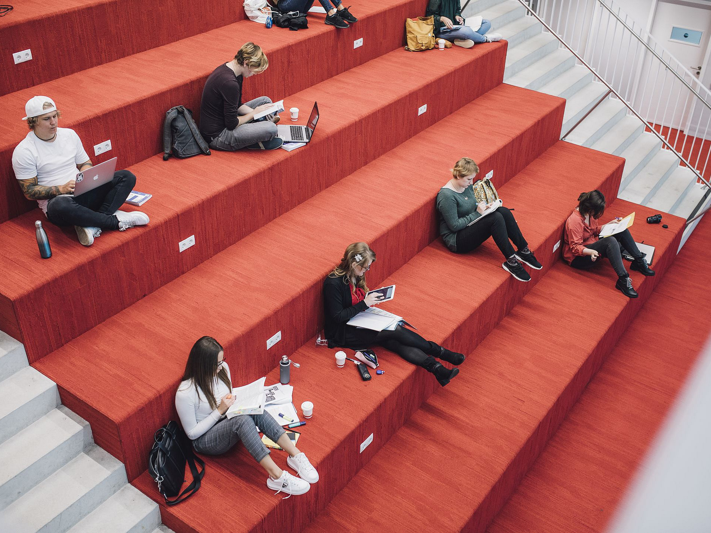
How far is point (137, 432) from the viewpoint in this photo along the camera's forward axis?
3482mm

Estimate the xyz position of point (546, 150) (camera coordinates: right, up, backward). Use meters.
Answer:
(2.11, 1.28, -7.27)

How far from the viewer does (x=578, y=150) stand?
727cm

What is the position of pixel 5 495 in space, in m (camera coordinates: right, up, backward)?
(-1.72, -1.12, -3.22)

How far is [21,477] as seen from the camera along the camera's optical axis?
330cm

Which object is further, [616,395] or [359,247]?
[616,395]

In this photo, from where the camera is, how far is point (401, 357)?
448 centimetres

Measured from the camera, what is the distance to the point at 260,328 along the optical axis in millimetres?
4075

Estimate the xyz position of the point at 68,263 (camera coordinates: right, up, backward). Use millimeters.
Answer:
(-1625, 17, -3725)

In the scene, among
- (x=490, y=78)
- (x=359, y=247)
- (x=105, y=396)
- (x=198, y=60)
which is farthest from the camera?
(x=490, y=78)

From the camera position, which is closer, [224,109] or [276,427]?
[276,427]

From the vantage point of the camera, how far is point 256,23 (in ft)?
20.7

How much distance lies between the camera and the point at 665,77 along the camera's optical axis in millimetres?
8941

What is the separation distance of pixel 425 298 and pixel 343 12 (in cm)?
299

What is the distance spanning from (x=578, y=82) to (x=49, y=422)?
7265mm

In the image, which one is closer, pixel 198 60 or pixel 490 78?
pixel 198 60

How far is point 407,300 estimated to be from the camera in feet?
16.3

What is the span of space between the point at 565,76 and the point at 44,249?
268 inches

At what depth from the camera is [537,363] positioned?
199 inches

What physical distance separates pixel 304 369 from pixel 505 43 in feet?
16.0

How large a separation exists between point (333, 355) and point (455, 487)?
1157mm

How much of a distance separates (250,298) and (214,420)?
0.92 m

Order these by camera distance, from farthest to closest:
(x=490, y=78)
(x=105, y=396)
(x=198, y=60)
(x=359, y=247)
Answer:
(x=490, y=78)
(x=198, y=60)
(x=359, y=247)
(x=105, y=396)
